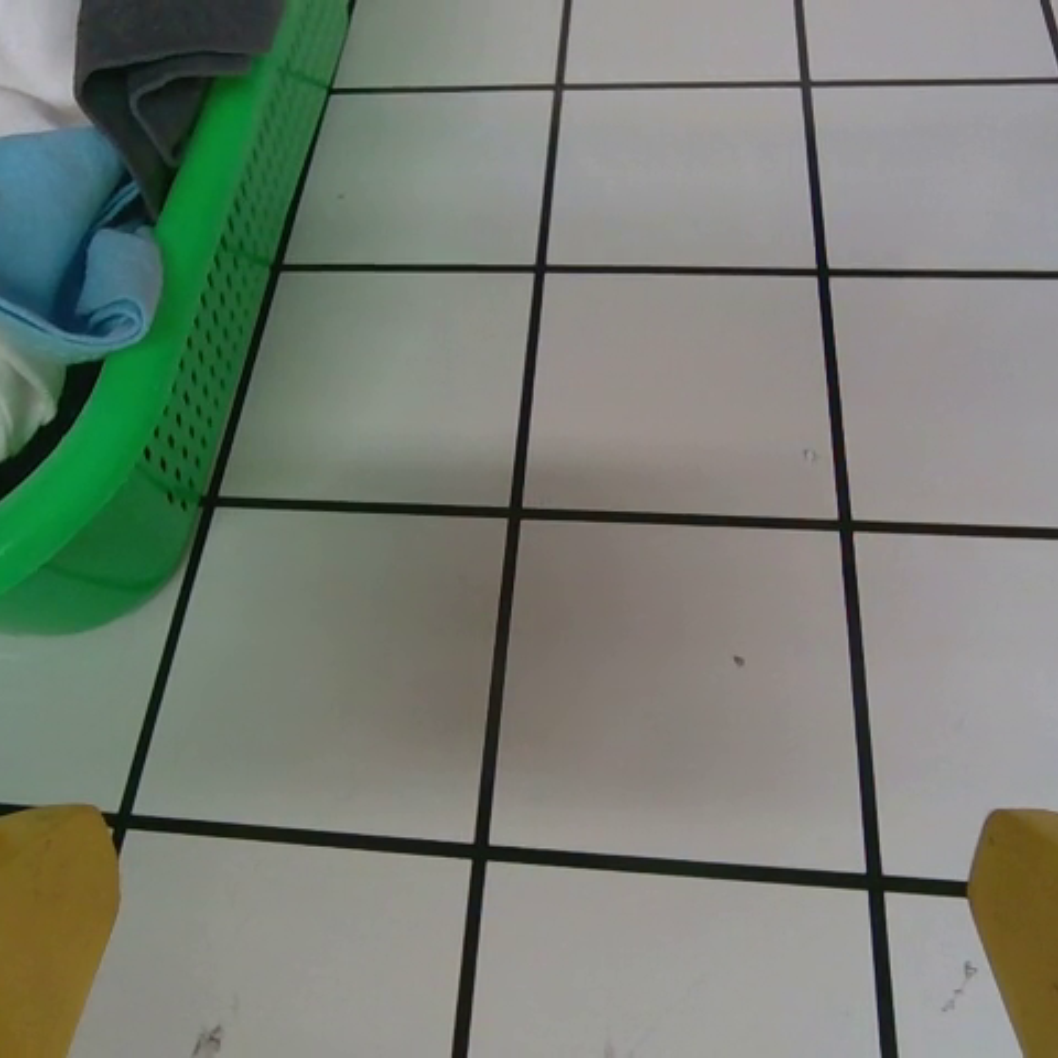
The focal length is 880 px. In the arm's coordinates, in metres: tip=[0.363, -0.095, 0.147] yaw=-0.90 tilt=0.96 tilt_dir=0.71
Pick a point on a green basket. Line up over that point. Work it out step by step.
Green basket: pixel (203, 375)
Going straight down, the gripper lands at: (566, 938)
Error right in the picture ≈ -0.104 m
Error up in the picture ≈ 0.150 m
Picture right, in the arm's axes = (cos(yaw), sin(yaw)) = (cos(-0.90), sin(-0.90)) = (0.622, -0.783)
Picture up, in the arm's axes = (-sin(yaw), cos(yaw)) = (0.783, 0.622)
Move = error right * picture right + error up * picture up = -0.104 * (0.622, -0.783) + 0.150 * (0.783, 0.622) = (0.053, 0.175) m
New position = tip + move = (0.363, -0.095) + (0.053, 0.175) = (0.416, 0.080) m
Length of the move = sqrt(0.053^2 + 0.175^2) = 0.183 m
Lined up to begin with (within 0.02 m)? 0.183 >= 0.02, so no
